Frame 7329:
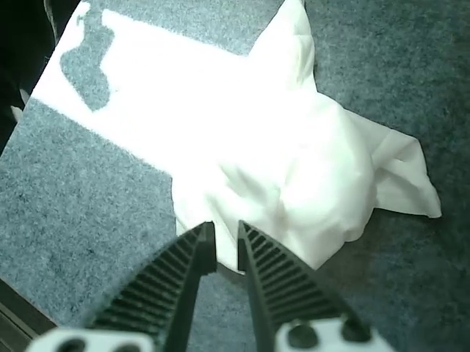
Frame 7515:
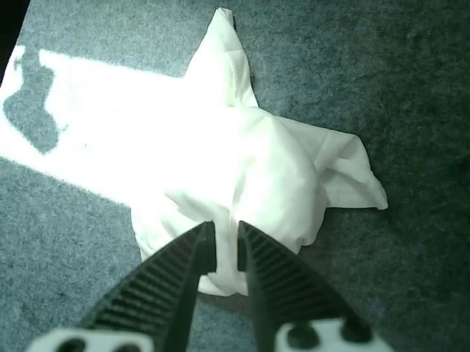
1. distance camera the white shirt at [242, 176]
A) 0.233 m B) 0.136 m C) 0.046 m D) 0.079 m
A
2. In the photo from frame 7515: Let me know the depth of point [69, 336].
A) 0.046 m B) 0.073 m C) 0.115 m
B
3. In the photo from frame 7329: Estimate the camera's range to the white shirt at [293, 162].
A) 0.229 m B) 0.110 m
A
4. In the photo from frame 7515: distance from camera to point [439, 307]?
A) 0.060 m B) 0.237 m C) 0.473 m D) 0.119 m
B
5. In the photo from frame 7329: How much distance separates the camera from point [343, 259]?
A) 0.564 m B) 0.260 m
B
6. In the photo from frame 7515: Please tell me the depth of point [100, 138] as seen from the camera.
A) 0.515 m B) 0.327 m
B
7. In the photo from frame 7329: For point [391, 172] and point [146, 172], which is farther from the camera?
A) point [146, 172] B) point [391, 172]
A
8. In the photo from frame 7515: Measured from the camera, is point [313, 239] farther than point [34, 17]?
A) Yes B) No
B
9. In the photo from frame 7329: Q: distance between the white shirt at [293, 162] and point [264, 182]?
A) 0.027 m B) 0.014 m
A
